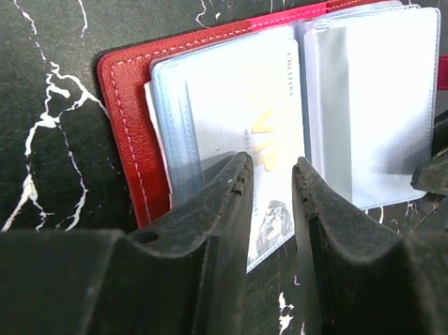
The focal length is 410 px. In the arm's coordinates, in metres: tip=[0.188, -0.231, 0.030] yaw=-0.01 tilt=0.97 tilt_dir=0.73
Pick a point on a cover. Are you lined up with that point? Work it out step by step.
Cover: pixel (125, 102)
Spot straight below the gripper: (252, 157)
Offset right in the image ≈ -0.046 m
Offset up in the image ≈ 0.030 m
Image right, in the arm's axes = (cos(yaw), sin(yaw)) = (cos(-0.01), sin(-0.01)) = (1.000, -0.010)
Image up, in the arm's axes = (-sin(yaw), cos(yaw)) = (0.010, 1.000)
Move = offset right * image right + offset up * image up = -0.046 * (1.000, -0.010) + 0.030 * (0.010, 1.000) = (-0.046, 0.030) m
New position = tip + move = (0.188, -0.231) + (-0.046, 0.030) = (0.142, -0.201) m
Length of the move = sqrt((-0.046)^2 + 0.030^2) = 0.055 m
Lined up (within 0.02 m)? 0.055 >= 0.02, so no
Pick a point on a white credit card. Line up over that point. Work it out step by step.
White credit card: pixel (247, 87)
Spot straight below the gripper: (252, 157)
Offset right in the image ≈ -0.002 m
Offset up in the image ≈ 0.028 m
Image right, in the arm's axes = (cos(yaw), sin(yaw)) = (cos(-0.01), sin(-0.01)) = (1.000, -0.010)
Image up, in the arm's axes = (-sin(yaw), cos(yaw)) = (0.010, 1.000)
Move = offset right * image right + offset up * image up = -0.002 * (1.000, -0.010) + 0.028 * (0.010, 1.000) = (-0.002, 0.028) m
New position = tip + move = (0.188, -0.231) + (-0.002, 0.028) = (0.186, -0.203) m
Length of the move = sqrt((-0.002)^2 + 0.028^2) = 0.028 m
Lined up before moving (within 0.02 m)? 0.028 >= 0.02, so no
